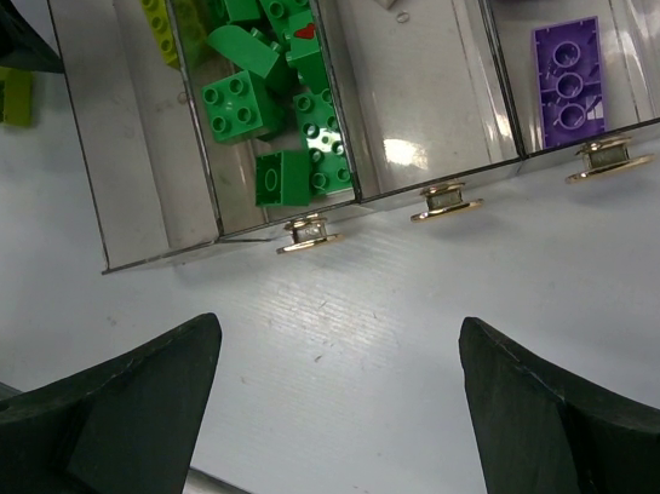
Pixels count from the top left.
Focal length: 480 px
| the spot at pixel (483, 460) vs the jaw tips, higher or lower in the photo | lower |
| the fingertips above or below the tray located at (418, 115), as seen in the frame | below |
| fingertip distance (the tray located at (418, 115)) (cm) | 18.2 |
